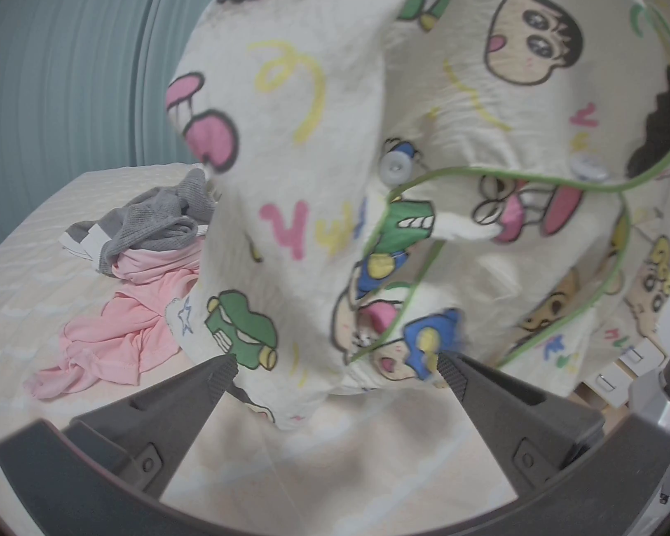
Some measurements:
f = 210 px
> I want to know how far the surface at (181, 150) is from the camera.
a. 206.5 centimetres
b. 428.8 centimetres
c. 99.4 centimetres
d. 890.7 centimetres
c
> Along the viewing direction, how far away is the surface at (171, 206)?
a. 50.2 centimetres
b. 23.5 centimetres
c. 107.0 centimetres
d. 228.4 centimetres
b
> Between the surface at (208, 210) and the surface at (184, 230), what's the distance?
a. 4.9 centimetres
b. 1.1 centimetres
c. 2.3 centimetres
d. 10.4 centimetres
a
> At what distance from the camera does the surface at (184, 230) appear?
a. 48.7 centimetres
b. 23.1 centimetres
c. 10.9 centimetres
b
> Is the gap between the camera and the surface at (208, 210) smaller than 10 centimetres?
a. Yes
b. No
b
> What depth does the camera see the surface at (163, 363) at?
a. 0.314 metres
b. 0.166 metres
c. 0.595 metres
b
